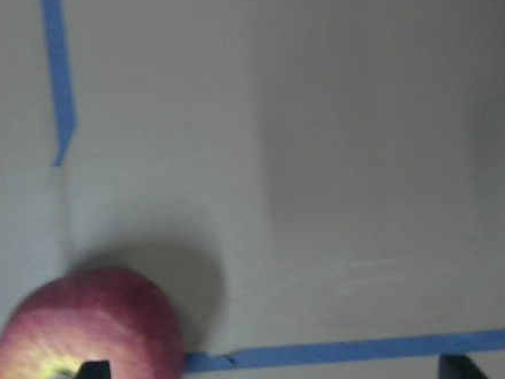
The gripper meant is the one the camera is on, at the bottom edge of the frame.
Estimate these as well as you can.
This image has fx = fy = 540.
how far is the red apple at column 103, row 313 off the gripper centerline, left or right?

left by 6.0 centimetres

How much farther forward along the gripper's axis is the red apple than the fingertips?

4.0 centimetres

